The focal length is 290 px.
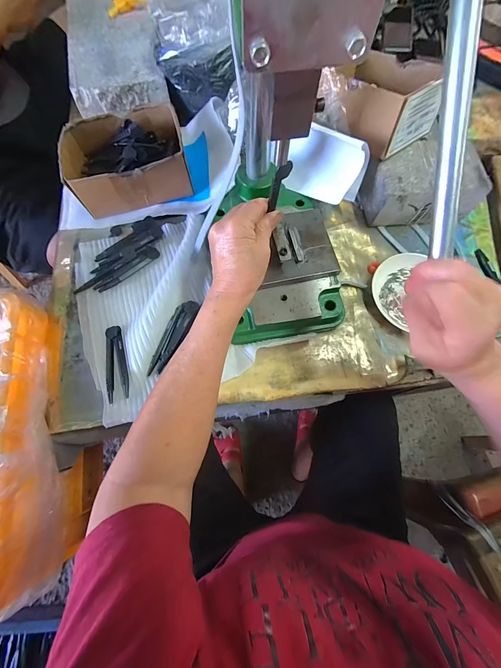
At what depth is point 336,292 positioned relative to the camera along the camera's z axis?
368 millimetres

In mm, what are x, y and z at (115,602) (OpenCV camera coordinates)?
(-76, 152, 161)

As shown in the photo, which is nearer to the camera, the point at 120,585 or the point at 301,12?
the point at 301,12

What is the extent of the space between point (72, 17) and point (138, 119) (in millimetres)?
234

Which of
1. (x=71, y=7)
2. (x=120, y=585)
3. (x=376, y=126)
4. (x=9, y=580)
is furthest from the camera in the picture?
(x=71, y=7)

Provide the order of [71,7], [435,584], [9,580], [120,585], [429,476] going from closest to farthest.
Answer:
[120,585] → [435,584] → [9,580] → [71,7] → [429,476]

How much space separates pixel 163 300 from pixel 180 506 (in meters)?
0.238

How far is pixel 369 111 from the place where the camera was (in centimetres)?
36.4

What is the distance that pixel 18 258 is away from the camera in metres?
0.607

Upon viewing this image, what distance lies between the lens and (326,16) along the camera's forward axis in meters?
0.152

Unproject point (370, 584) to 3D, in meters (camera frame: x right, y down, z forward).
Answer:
(0.088, 0.182, 0.208)

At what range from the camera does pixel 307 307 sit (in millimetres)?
351

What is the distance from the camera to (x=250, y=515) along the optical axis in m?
0.477

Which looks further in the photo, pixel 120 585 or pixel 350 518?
pixel 350 518

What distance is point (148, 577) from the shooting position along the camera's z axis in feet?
0.583

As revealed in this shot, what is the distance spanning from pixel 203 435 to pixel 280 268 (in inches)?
8.37

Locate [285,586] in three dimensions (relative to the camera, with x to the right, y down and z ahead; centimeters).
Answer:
(2.7, 19.4, 21.9)

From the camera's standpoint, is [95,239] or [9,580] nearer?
[9,580]

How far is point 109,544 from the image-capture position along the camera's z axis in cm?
19.1

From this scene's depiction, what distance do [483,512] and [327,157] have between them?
1.855 ft

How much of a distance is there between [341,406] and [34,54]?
1.047 m

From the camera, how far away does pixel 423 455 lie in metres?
0.805

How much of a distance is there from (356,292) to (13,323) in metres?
0.435
